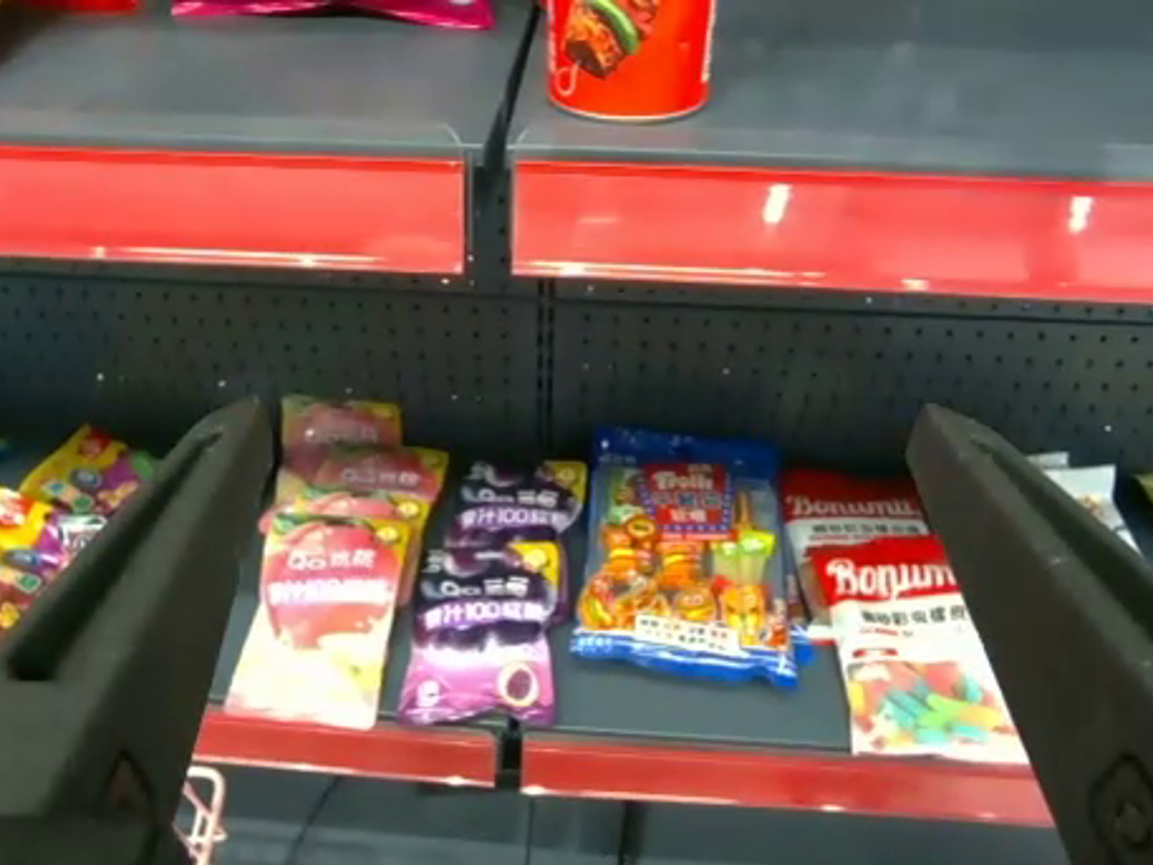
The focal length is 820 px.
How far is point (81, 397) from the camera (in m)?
0.776
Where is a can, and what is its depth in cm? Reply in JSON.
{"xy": [626, 46], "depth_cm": 29.4}
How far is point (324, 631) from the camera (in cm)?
60.5
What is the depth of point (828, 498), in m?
0.723
